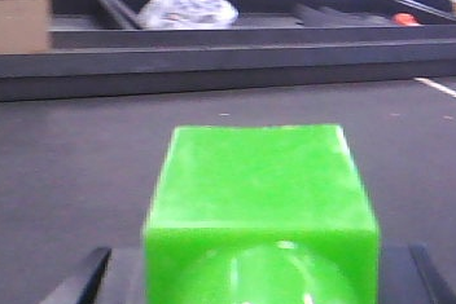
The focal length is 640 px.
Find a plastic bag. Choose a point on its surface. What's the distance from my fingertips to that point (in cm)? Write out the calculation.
Where the fingertips would meet: at (246, 267), depth ≈ 12.0 cm
Plastic bag: at (172, 10), depth ≈ 177.3 cm
Forward = object depth - fingertip depth = 177.3 - 12.0 = 165.3 cm
Right of the fingertips ≈ -20.1 cm
Down from the fingertips ≈ -29.8 cm
Total distance = √(forward² + right² + down²) = √(165.3² + (-20.1)² + (-29.8)²) = 169.2 cm
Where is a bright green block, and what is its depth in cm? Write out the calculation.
Location: (261, 228)
Opposite edges: (147, 287), (375, 284)
Span in pixels = √((375 - 147)² + (287 - 284)²) = 228 px
Actual span ≈ 3.2 cm
Depth = focal length · actual span / span in pixels = 640 · 3.2 / 228 = 9.0 cm
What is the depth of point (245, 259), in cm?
8.9
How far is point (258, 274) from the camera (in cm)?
8.6
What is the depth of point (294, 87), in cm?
116.3
